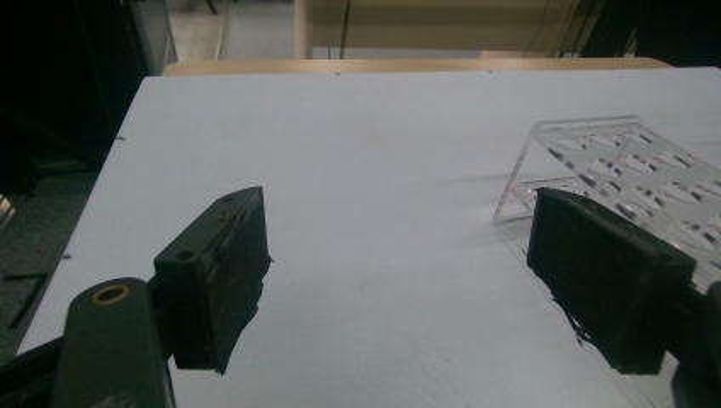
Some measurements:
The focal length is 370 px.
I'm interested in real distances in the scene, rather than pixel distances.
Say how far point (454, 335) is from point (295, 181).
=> 15.0 cm.
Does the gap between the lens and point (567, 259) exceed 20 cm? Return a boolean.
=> False
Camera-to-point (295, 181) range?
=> 26.5 cm.
